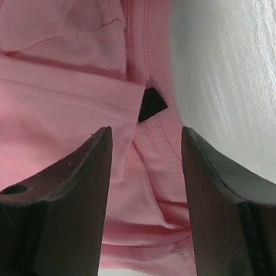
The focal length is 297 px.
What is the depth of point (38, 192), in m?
0.070
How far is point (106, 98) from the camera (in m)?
0.186
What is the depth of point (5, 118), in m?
0.205
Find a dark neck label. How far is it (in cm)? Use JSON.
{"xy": [150, 102], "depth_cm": 18.0}
